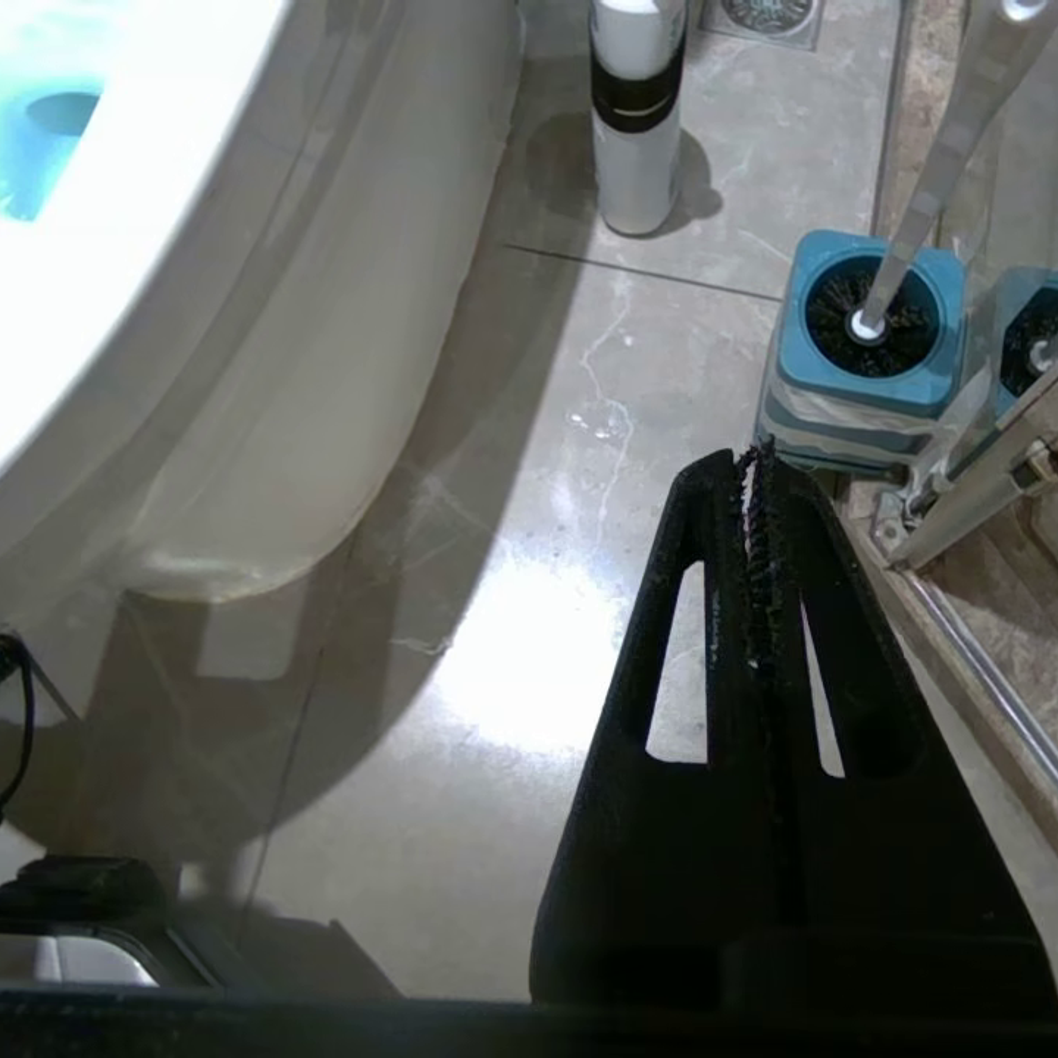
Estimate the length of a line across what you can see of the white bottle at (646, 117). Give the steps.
Actual span ≈ 5.7 cm
Opposite edges: (592, 117), (679, 117)
Span in pixels = 679 − 592 = 87 px
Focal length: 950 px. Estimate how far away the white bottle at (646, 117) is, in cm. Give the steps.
Distance from the camera = focal length × actual span ÷ span in pixels = 950 × 5.7 ÷ 87 = 62.2 cm
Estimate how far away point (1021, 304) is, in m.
0.446
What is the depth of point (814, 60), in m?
0.803
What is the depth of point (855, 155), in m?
0.778
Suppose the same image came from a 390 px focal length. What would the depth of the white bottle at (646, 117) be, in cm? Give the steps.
Distance from the camera = focal length × actual span ÷ span in pixels = 390 × 5.7 ÷ 87 = 25.6 cm
